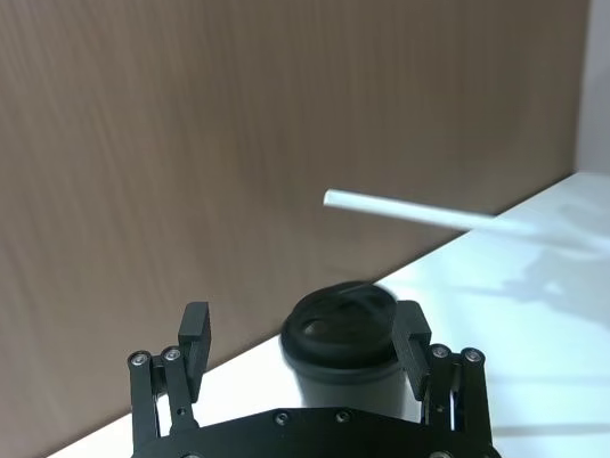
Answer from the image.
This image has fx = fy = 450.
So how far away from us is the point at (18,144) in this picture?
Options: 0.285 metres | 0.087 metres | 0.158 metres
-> 0.285 metres
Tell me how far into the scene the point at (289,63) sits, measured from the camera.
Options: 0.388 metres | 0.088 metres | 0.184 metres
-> 0.388 metres
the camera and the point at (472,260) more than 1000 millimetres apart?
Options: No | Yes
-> No
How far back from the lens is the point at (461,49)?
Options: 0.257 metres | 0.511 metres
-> 0.511 metres
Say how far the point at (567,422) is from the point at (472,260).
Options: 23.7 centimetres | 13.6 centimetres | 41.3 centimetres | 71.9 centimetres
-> 23.7 centimetres
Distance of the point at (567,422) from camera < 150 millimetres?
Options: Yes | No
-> No
